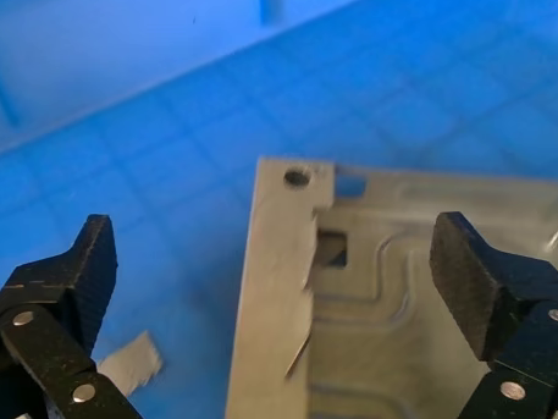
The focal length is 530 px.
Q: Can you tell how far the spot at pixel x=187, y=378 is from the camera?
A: 25.6 cm
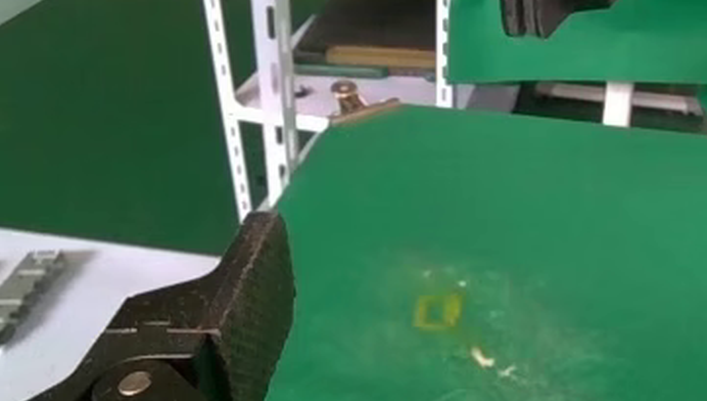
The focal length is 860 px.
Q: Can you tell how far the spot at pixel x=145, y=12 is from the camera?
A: 300.8 cm
